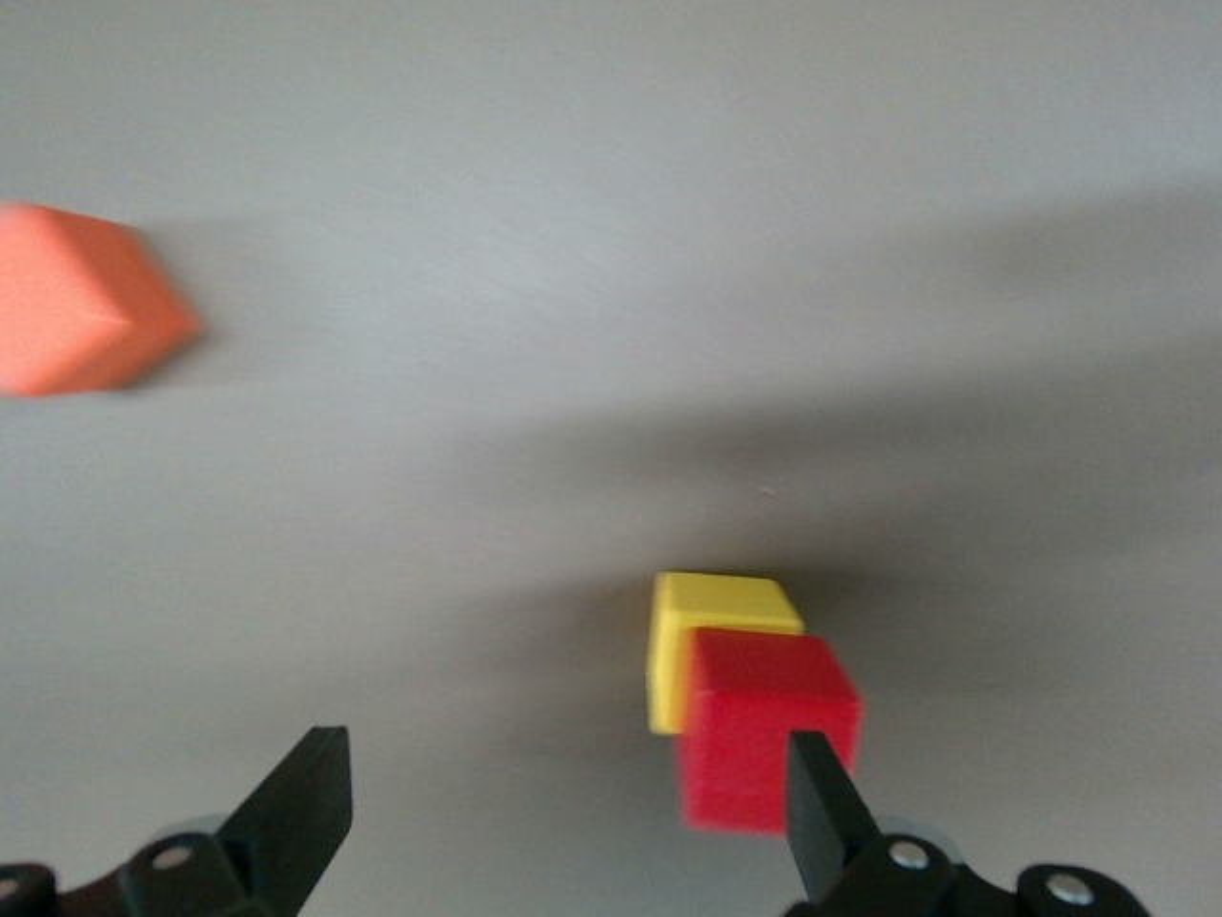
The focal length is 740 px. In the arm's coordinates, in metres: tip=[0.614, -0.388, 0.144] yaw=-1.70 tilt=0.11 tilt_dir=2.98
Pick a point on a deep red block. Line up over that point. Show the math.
Deep red block: pixel (768, 751)
Spot straight below the gripper: (592, 551)
Error right in the picture ≈ 0.052 m
Error up in the picture ≈ -0.025 m
Picture right, in the arm's axes = (cos(yaw), sin(yaw)) = (cos(-1.70), sin(-1.70)) = (-0.129, -0.992)
Picture up, in the arm's axes = (-sin(yaw), cos(yaw)) = (0.992, -0.129)
Move = error right * picture right + error up * picture up = 0.052 * (-0.129, -0.992) + (-0.025) * (0.992, -0.129) = (-0.032, -0.048) m
Goal = tip + move = (0.614, -0.388) + (-0.032, -0.048) = (0.582, -0.436) m
Distance to move = sqrt((-0.032)^2 + (-0.048)^2) = 0.058 m
Lined up already (within 0.02 m)? 0.058 >= 0.02, so no
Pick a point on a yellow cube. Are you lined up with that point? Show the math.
Yellow cube: pixel (722, 608)
Spot straight below the gripper: (592, 551)
Error right in the picture ≈ 0.046 m
Error up in the picture ≈ -0.007 m
Picture right, in the arm's axes = (cos(yaw), sin(yaw)) = (cos(-1.70), sin(-1.70)) = (-0.129, -0.992)
Picture up, in the arm's axes = (-sin(yaw), cos(yaw)) = (0.992, -0.129)
Move = error right * picture right + error up * picture up = 0.046 * (-0.129, -0.992) + (-0.007) * (0.992, -0.129) = (-0.013, -0.045) m
Goal = tip + move = (0.614, -0.388) + (-0.013, -0.045) = (0.601, -0.433) m
Distance to move = sqrt((-0.013)^2 + (-0.045)^2) = 0.047 m
Lined up (within 0.02 m)? 0.047 >= 0.02, so no
